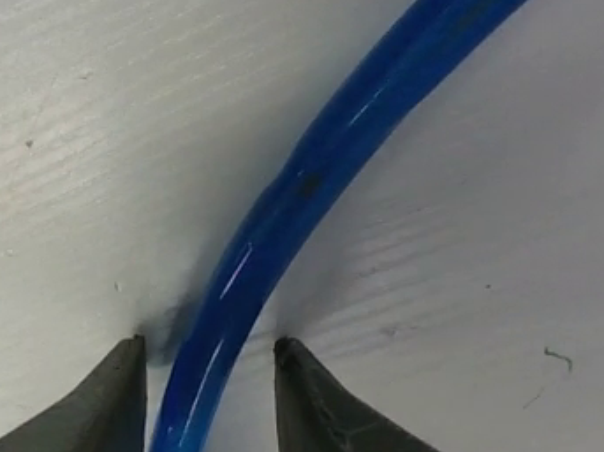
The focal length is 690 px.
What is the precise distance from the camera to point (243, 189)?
0.131 metres

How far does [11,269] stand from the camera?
0.136 m

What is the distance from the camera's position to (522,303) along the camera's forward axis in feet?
0.490

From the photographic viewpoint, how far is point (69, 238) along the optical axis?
0.438ft

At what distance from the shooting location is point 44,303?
141 millimetres

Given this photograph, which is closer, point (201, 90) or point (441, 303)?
point (201, 90)

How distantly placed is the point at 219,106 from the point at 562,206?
6.9 cm

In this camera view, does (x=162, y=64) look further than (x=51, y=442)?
Yes

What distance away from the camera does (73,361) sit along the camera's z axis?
0.149 metres

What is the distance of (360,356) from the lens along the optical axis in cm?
15.4

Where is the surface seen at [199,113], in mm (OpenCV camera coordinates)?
(-19, -20, 123)

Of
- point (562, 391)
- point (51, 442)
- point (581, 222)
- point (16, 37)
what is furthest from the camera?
point (562, 391)

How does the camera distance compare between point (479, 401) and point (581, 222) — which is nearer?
point (581, 222)

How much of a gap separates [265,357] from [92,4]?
3.18 inches

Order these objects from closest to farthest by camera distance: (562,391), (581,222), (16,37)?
(16,37)
(581,222)
(562,391)

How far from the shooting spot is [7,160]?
12.4cm

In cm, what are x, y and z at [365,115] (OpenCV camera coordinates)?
(1.0, -1.8, 11.6)

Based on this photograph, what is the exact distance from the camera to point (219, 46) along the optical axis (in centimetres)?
11.8

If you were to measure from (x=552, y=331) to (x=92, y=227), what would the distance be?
0.100 m

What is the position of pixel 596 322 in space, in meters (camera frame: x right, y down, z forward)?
(0.062, 0.021, 0.153)

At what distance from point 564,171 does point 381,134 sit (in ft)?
0.128

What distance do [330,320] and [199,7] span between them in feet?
0.228
